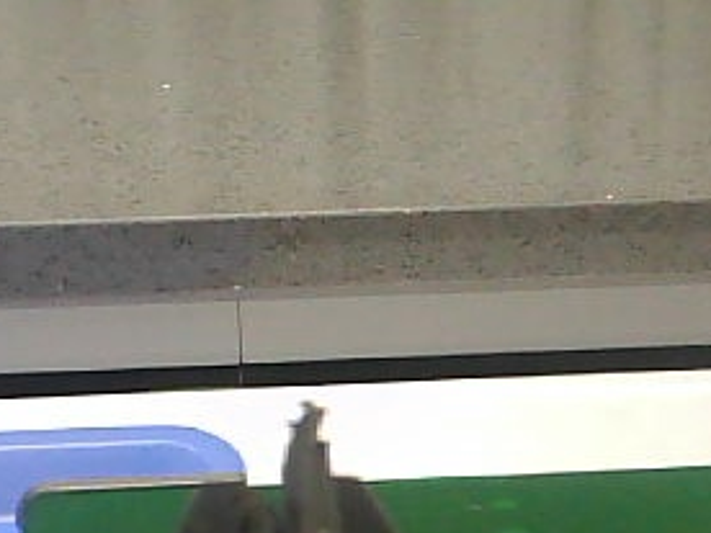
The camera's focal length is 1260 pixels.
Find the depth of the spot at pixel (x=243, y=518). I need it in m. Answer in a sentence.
Relative to the camera, the spot at pixel (x=243, y=518) sits at a depth of 0.108 m.
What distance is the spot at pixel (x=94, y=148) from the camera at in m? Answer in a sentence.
By my estimate, the spot at pixel (x=94, y=148) is 0.662 m from the camera.
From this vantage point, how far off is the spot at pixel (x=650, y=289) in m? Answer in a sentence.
The spot at pixel (x=650, y=289) lies at roughly 0.614 m from the camera.
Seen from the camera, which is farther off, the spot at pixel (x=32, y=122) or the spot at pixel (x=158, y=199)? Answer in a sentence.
From the camera's viewpoint, the farther of the spot at pixel (x=32, y=122) and the spot at pixel (x=158, y=199) is the spot at pixel (x=32, y=122).
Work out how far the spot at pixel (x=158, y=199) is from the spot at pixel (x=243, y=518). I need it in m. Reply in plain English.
Straight-line distance, the spot at pixel (x=158, y=199) to the spot at pixel (x=243, y=518): 0.506 m.
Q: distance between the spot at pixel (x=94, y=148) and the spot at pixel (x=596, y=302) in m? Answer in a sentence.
The actual distance between the spot at pixel (x=94, y=148) and the spot at pixel (x=596, y=302) is close to 0.270 m.
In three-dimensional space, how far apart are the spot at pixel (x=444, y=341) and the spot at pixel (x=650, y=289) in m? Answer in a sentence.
From the spot at pixel (x=444, y=341) to the spot at pixel (x=650, y=289) it is 0.101 m.
